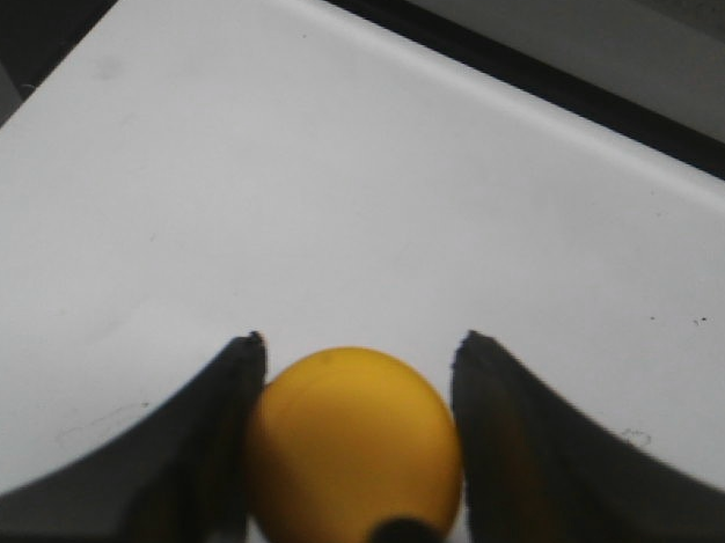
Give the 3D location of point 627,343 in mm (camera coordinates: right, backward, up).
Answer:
(91, -198, -25)

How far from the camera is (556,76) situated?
23.4 cm

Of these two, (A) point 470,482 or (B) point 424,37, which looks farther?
(B) point 424,37

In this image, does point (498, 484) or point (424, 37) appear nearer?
point (498, 484)

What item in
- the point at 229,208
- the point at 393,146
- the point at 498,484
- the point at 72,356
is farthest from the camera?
the point at 393,146

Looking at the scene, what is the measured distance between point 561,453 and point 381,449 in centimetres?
3.3

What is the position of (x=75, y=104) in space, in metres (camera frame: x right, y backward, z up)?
(-0.100, -0.197, 0.058)

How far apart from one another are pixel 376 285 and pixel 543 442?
0.374 ft

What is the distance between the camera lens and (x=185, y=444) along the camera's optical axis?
0.08 metres

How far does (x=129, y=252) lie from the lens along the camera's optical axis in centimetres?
18.1

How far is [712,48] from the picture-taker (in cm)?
19.1

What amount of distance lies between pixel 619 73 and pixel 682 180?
0.05m

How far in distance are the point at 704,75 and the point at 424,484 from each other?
0.19 m

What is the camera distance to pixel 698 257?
216mm

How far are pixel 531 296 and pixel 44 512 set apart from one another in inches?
6.50

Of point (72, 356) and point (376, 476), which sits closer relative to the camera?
point (376, 476)

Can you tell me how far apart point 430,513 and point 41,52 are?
0.667ft

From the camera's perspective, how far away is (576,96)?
236 mm

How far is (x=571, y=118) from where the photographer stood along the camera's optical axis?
23.2cm

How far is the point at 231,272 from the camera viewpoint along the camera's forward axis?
0.18 meters

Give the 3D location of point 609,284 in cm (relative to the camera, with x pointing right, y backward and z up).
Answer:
(8.9, -20.6, -0.4)

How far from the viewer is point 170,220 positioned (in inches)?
7.36

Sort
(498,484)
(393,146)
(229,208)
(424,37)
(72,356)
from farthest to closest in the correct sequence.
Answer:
(424,37)
(393,146)
(229,208)
(72,356)
(498,484)
